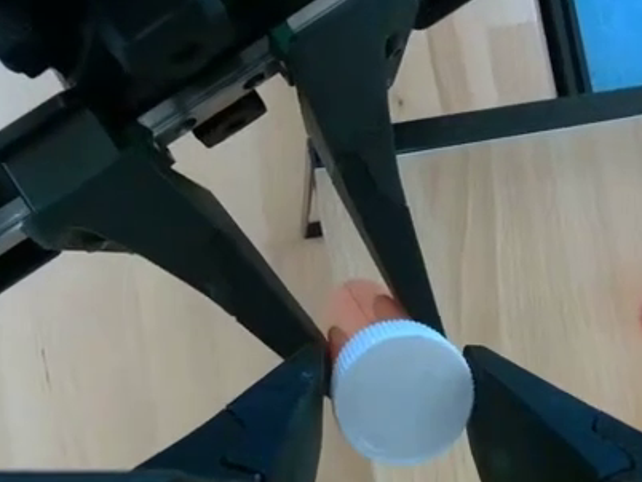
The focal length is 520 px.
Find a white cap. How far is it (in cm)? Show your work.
Position in the image: (404, 390)
Endpoints: (402, 320), (402, 465)
Size in pixels = 465 − 320 = 145 px
True size ≈ 2.7 cm
Depth = focal length × true size / size in pixels = 520 × 2.7 / 145 = 9.7 cm
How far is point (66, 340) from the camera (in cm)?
34.9
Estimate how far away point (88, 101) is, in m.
0.105
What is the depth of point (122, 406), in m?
0.349
